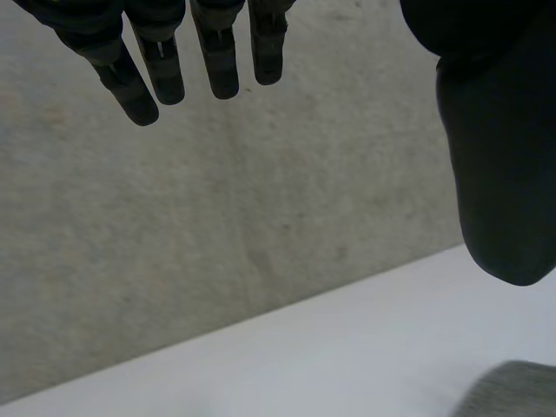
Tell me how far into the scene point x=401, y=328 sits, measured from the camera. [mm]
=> About 514 millimetres from the camera.
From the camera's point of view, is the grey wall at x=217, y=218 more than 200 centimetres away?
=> no
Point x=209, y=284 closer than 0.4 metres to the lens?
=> no
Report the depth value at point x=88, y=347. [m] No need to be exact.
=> 0.54 metres, roughly.
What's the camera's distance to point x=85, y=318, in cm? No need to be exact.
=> I'd estimate 54 centimetres.
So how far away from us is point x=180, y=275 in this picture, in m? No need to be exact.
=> Approximately 0.59 metres.
